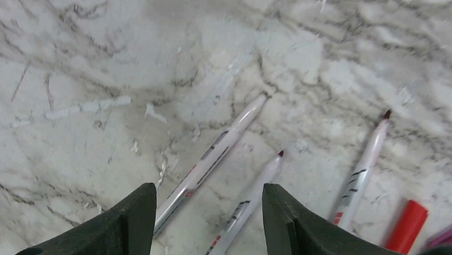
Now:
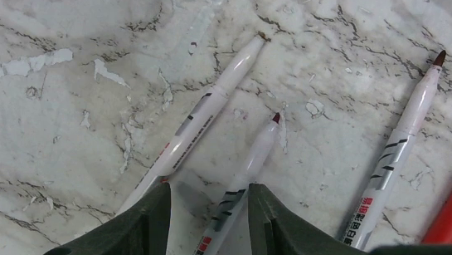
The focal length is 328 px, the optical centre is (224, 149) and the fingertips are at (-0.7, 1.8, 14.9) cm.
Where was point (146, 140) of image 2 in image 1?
[178, 163]
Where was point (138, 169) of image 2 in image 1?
[170, 184]
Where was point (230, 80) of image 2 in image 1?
[242, 122]
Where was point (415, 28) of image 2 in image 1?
[370, 94]
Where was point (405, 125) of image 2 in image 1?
[365, 159]
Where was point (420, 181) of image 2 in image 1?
[379, 203]
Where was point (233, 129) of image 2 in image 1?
[242, 158]
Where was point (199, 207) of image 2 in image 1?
[213, 216]
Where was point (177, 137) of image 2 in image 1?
[202, 161]
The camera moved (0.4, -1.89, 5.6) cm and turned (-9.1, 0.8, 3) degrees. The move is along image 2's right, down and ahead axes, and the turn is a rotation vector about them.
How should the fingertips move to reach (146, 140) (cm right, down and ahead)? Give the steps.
In image 1: (178, 163)
Lens distortion: small
Corrected for the turn = (178, 163) rotated by (9.1, -0.8, -3) degrees = (172, 113)
Disparity in y = 113 − 140 = -27 px
Pixels from centre = 113 − 149 = -36 px
Depth = (focal length × move down − pixels from centre × move ahead) ÷ disparity = (328 × (-1.89) − (-36) × 5.6) ÷ (-27) = (-619.92 − (-201.6)) ÷ (-27) = -418.32 ÷ (-27) = 15.5 cm
Right of the camera = (x − centre x) × depth ÷ focal length = (146 − 224) × 15.5 ÷ 328 = -3.7 cm
Down from the camera = (y − centre y) × depth ÷ focal length = (140 − 149) × 15.5 ÷ 328 = -0.4 cm
Offset = (right, down, depth) − fingertips = (-3.7, -0.4, 15.5) − (-0.7, 1.8, 14.9) = (-3.0, -2.2, 0.6) cm
Between the fingers? no
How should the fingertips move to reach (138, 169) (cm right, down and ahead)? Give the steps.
In image 1: (170, 184)
Lens distortion: small
Corrected for the turn = (170, 184) rotated by (9.1, -0.8, -3) degrees = (166, 135)
Disparity in y = 135 − 169 = -34 px
Pixels from centre = 135 − 149 = -14 px
Depth = (focal length × move down − pixels from centre × move ahead) ÷ disparity = (328 × (-1.89) − (-14) × 5.6) ÷ (-34) = (-619.92 − (-78.4)) ÷ (-34) = -541.52 ÷ (-34) = 15.9 cm
Right of the camera = (x − centre x) × depth ÷ focal length = (138 − 224) × 15.9 ÷ 328 = -4.2 cm
Down from the camera = (y − centre y) × depth ÷ focal length = (169 − 149) × 15.9 ÷ 328 = 1.0 cm
Offset = (right, down, depth) − fingertips = (-4.2, 1.0, 15.9) − (-0.7, 1.8, 14.9) = (-3.5, -0.8, 1.0) cm
Between the fingers? maybe
